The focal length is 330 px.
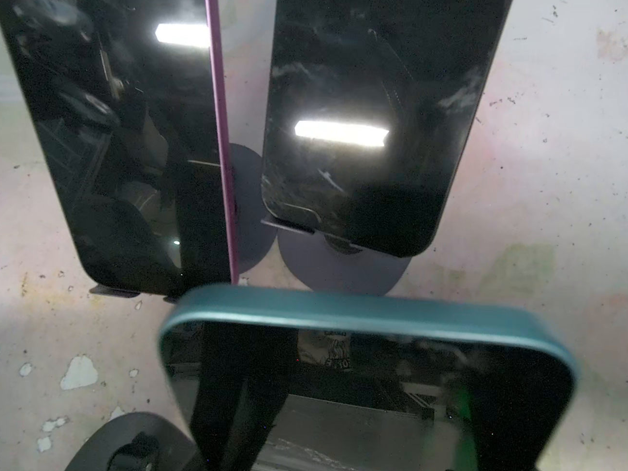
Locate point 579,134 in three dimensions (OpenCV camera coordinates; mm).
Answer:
(172, -61, 198)

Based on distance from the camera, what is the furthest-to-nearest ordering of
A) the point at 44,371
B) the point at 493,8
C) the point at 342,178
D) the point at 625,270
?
the point at 44,371, the point at 625,270, the point at 342,178, the point at 493,8

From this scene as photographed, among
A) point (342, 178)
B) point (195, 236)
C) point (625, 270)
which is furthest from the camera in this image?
point (625, 270)

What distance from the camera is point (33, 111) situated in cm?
13.4

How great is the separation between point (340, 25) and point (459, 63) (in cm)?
3.9

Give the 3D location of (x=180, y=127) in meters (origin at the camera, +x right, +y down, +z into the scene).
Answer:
(-0.048, -0.036, 0.130)

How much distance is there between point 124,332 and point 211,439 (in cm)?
15.9

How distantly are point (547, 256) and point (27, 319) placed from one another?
0.312 meters

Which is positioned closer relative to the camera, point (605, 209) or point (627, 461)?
point (627, 461)

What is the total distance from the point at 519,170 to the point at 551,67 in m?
0.076

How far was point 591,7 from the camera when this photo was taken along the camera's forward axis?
0.220 metres

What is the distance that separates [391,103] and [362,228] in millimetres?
43

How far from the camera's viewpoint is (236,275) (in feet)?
0.516

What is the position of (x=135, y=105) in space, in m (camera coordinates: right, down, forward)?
(-0.063, -0.043, 0.130)

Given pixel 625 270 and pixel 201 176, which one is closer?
pixel 201 176

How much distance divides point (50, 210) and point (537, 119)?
0.316 metres

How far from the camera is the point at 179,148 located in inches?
5.24

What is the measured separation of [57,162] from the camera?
141mm

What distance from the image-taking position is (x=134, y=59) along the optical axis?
0.405 ft

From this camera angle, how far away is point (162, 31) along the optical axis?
0.118 meters

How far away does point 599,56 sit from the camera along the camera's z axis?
21.0 centimetres

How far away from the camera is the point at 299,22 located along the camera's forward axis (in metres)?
0.112

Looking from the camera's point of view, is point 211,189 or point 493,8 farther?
point 211,189
